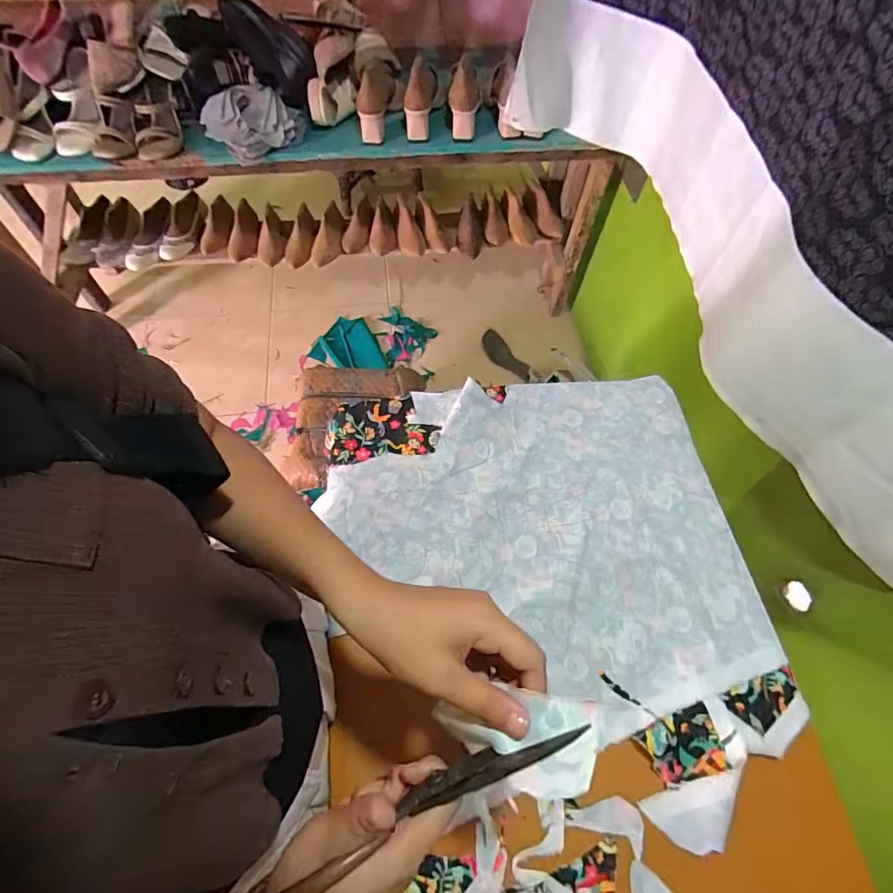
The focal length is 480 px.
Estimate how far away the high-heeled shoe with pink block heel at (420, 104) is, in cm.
105.6
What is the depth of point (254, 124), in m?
1.007
